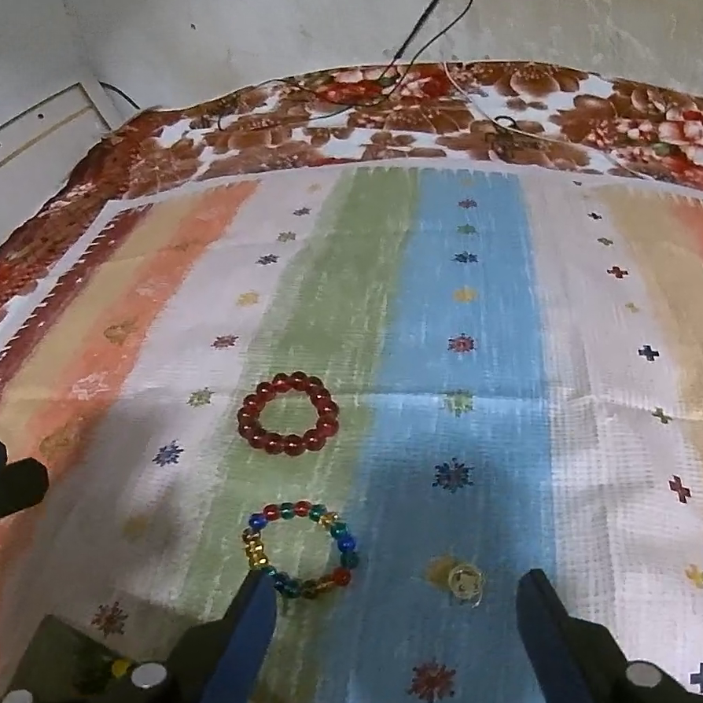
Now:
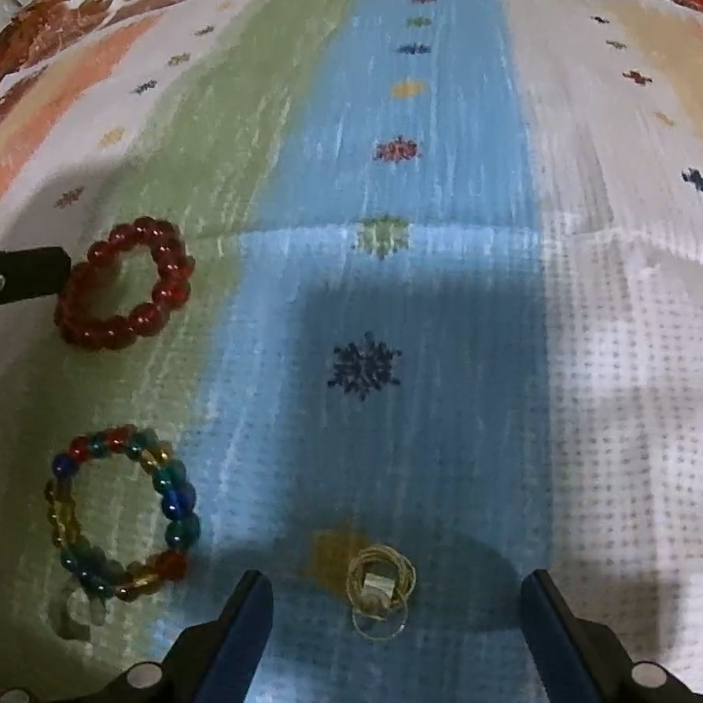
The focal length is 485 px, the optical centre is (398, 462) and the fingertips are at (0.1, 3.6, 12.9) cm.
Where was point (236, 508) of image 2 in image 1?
[383, 546]
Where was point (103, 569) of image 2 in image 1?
[289, 582]
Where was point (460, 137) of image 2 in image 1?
[500, 334]
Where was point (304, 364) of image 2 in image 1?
[418, 473]
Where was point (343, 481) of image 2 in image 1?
[444, 532]
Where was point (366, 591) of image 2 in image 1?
[459, 586]
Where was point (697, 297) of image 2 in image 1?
[639, 432]
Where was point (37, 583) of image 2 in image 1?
[230, 592]
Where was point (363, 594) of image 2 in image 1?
[458, 587]
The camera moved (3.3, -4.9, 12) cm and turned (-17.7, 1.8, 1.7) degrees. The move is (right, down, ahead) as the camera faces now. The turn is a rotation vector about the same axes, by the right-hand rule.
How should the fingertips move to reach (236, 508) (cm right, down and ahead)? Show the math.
Match in image 1: (383, 546)
Lens distortion: small
With the camera's turn undone = (383, 546) rotated by (17.7, -1.8, -1.7) degrees = (368, 396)
Disparity in x = 368 − 236 = 132 px
Pixels from centre = 368 − 398 = -30 px
Depth = (focal length × move right − pixels from centre × move ahead) / disparity = (485 × 3.3 − (-30) × 12) / 132 = (1600.5 − (-360)) / 132 = 1960.5 / 132 = 14.9 cm
Right of the camera ≈ -5.2 cm
Down from the camera ≈ 1.4 cm
From the fingertips = (right, down, depth) − fingertips = (-5.2, 1.4, 14.9) − (0.1, 3.6, 12.9) = (-5.3, -2.2, 2.0) cm
Between the fingers? no
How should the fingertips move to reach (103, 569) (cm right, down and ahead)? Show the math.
Match in image 1: (289, 582)
Lens distortion: too large to triangulate
Depth by eye ≈ 13.6 cm
Right of the camera ≈ -9.8 cm
Down from the camera ≈ 3.5 cm
From the fingertips = (right, down, depth) − fingertips = (-9.8, 3.5, 13.6) − (0.1, 3.6, 12.9) = (-9.9, -0.1, 0.7) cm
Between the fingers? no
